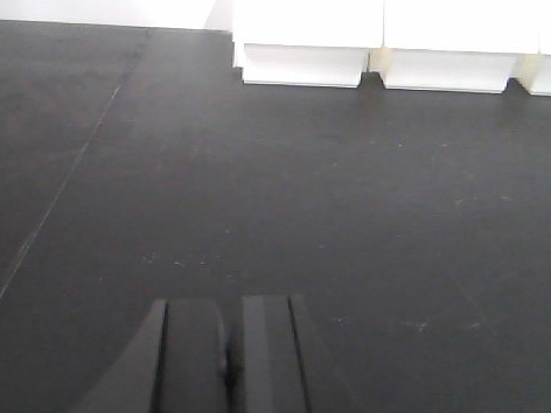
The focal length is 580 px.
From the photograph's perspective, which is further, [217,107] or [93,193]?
[217,107]

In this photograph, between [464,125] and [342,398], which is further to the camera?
[464,125]

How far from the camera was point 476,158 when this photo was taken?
526 mm

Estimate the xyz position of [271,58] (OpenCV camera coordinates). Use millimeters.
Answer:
(-4, -161, 631)

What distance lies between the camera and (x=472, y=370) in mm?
318

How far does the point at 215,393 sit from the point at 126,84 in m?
0.582

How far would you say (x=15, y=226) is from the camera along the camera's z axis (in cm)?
39.2

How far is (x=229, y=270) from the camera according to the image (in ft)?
1.216

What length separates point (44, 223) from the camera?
39.8 cm

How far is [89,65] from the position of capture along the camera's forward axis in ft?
2.173

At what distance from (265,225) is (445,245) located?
4.86 inches

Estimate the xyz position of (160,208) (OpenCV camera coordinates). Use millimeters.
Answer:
(-85, 1, 424)

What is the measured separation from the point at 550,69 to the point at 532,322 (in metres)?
0.376

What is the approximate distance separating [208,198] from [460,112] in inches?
12.05

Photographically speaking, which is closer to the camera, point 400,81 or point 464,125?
point 464,125

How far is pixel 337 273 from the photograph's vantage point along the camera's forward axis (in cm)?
37.6

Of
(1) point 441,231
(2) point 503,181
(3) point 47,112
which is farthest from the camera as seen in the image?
(3) point 47,112

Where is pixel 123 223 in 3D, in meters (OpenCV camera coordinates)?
(-0.108, 0.012, 0.405)

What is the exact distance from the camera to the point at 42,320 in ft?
1.057

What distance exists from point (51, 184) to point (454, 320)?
304 millimetres

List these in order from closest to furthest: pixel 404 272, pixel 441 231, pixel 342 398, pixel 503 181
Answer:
1. pixel 342 398
2. pixel 404 272
3. pixel 441 231
4. pixel 503 181

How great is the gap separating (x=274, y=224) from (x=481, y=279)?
138 millimetres

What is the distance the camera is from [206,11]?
806 mm
